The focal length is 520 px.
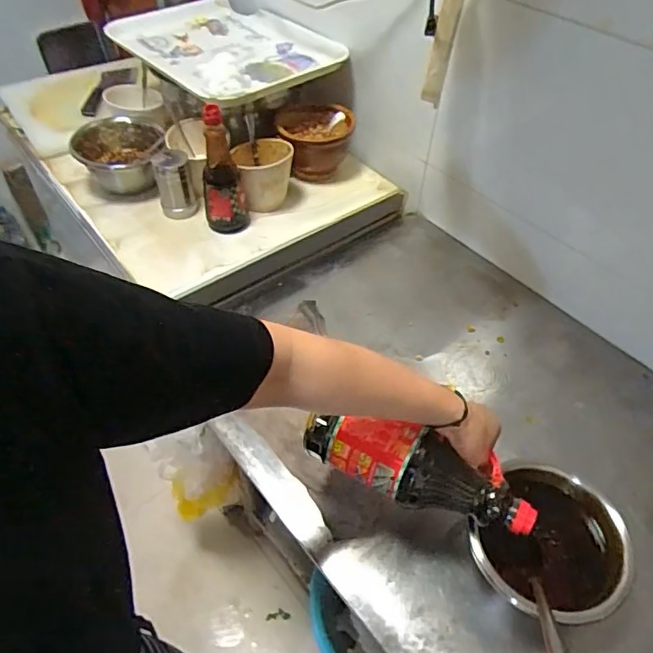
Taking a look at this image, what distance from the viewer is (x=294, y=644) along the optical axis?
1.233m

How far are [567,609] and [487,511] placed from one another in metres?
0.128

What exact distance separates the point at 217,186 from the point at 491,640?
0.739 m

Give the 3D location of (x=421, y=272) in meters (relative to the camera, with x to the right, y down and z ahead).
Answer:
(0.175, -0.099, 0.967)

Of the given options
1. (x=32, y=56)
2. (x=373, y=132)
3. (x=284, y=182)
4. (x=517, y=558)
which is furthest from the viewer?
(x=32, y=56)

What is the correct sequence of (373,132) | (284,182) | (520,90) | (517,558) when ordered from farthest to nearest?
(373,132)
(284,182)
(520,90)
(517,558)

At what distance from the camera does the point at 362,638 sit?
103.4 centimetres

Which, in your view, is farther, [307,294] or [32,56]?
[32,56]

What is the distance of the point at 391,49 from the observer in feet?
3.033

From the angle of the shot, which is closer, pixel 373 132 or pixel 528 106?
pixel 528 106

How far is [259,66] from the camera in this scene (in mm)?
992

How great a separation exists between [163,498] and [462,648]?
3.234ft

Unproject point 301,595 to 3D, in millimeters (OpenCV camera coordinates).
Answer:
(-61, 654, 1273)

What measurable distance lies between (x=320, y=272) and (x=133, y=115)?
44.8 cm

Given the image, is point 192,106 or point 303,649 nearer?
point 192,106

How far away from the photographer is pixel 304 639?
4.063 feet

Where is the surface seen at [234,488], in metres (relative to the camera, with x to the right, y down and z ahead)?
(-0.199, 0.349, 1.129)

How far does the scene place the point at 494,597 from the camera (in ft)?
2.004

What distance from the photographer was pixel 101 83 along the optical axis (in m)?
1.095

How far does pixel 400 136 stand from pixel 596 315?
18.94 inches

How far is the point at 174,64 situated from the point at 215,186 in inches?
11.83

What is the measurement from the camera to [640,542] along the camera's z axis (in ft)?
2.116

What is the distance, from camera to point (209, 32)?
106.4cm
